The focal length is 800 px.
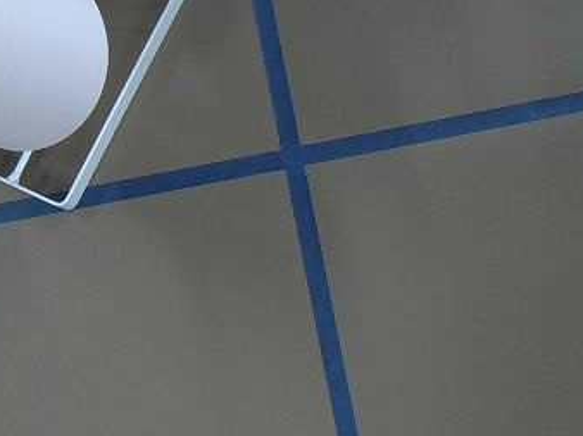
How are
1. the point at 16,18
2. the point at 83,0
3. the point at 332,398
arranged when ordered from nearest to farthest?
the point at 16,18, the point at 83,0, the point at 332,398

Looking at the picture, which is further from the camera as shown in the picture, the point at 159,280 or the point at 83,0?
the point at 159,280

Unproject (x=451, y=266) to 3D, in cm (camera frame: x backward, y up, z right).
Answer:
(-39.1, -2.4, 7.9)

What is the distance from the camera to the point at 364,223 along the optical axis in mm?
396

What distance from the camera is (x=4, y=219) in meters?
0.40

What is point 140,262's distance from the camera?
1.303 feet

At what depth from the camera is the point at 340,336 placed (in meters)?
0.39

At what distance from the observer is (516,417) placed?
38.1 cm

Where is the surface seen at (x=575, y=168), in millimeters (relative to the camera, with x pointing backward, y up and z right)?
(-395, 25, 141)

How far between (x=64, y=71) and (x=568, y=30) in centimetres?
24.9

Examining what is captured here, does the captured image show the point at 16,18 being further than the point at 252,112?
No

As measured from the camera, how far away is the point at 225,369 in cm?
38.9

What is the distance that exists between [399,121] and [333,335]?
111 millimetres

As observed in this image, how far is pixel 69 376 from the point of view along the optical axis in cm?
39.1

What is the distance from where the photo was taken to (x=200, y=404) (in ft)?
1.27

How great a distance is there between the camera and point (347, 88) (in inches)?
15.92

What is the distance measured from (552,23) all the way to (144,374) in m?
0.27

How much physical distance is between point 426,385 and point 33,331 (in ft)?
0.63

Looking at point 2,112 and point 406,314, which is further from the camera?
point 406,314

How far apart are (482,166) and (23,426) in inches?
10.14

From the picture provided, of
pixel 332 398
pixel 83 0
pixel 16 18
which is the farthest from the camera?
pixel 332 398

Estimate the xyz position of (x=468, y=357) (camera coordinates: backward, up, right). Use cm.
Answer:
(-38.5, -6.8, 8.7)

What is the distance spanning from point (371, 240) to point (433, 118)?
69 millimetres
